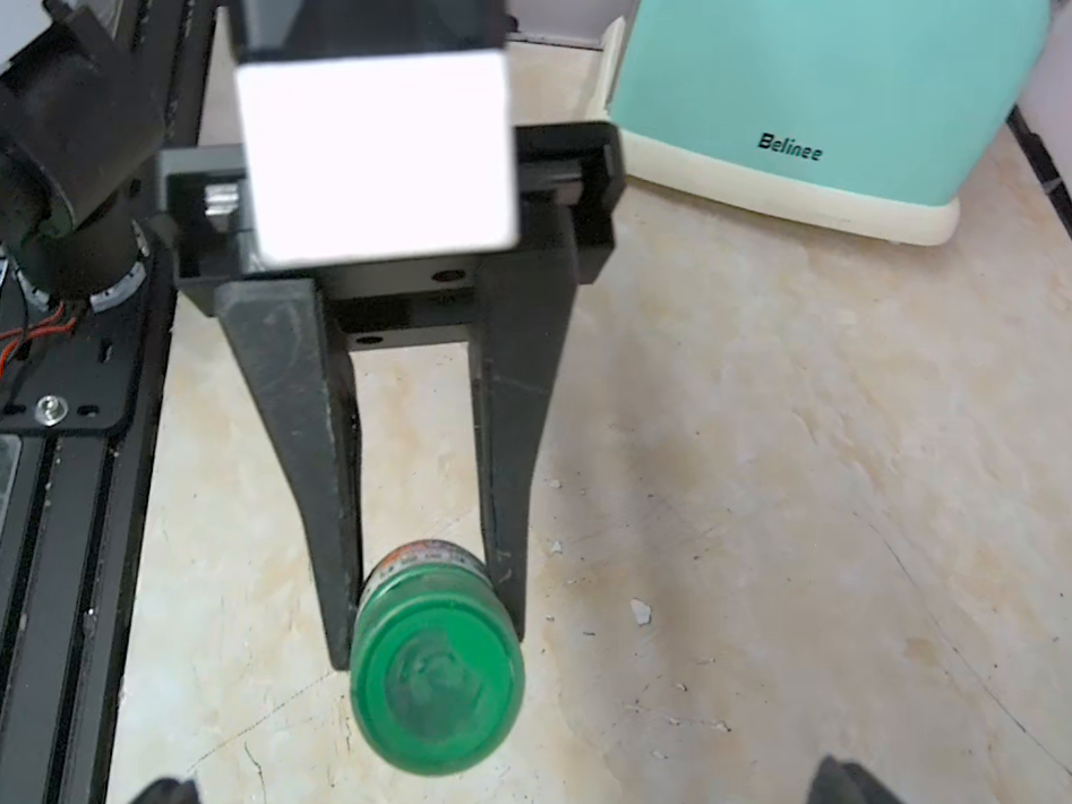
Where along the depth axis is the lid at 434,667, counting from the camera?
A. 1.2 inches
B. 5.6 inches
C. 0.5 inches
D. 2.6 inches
B. 5.6 inches
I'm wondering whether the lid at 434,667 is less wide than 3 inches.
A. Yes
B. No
A. Yes
